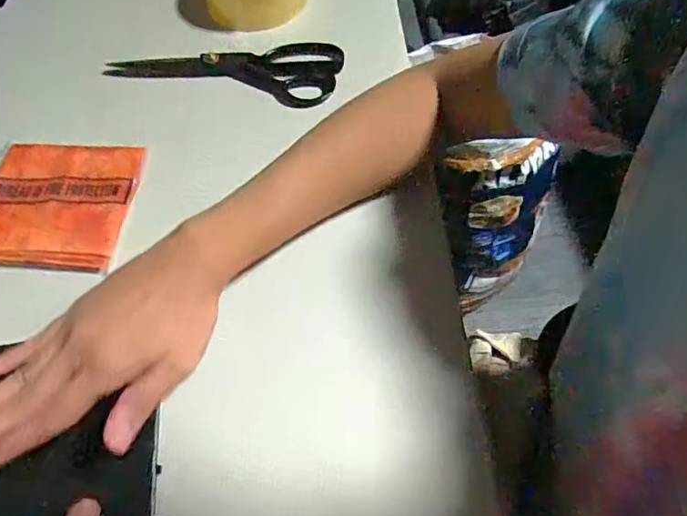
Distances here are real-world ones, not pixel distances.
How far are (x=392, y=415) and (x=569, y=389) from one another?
0.128 metres

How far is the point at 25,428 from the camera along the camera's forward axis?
30.8 centimetres

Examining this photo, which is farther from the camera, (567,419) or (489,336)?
(489,336)

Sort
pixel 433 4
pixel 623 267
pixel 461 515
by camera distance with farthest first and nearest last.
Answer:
pixel 433 4, pixel 461 515, pixel 623 267

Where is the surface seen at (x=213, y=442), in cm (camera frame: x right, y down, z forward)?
(-9.2, 12.9, 37.1)

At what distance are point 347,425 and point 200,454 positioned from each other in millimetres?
109

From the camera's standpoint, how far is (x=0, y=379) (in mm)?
330

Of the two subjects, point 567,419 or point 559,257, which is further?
point 559,257

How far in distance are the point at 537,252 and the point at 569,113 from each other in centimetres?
101.9

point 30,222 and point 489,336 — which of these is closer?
point 30,222

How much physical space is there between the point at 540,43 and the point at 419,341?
0.244 m

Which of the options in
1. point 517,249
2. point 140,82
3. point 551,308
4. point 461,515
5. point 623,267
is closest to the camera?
point 623,267

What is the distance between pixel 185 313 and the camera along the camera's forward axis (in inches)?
13.25

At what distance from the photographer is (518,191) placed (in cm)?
83.8

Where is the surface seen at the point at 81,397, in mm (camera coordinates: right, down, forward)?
(-158, 83, 311)

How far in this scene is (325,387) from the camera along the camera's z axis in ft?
1.342

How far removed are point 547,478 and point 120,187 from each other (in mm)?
397

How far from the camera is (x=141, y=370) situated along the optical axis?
12.51 inches

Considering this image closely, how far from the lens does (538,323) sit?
4.180ft

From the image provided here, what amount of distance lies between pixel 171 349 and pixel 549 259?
44.75 inches

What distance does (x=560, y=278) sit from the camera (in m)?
1.285

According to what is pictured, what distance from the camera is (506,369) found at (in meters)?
0.553

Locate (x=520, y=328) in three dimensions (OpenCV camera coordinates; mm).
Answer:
(419, 162, 1269)
